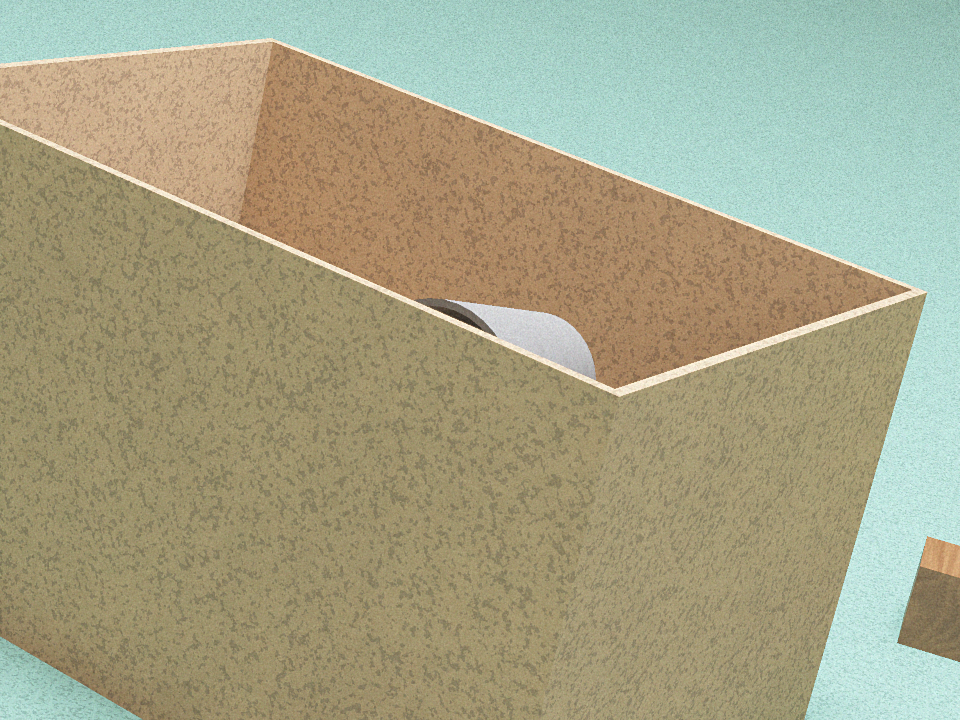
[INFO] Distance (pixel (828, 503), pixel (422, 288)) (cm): 25.8
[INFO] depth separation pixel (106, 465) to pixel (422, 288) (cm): 21.1
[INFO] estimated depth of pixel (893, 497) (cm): 147.3
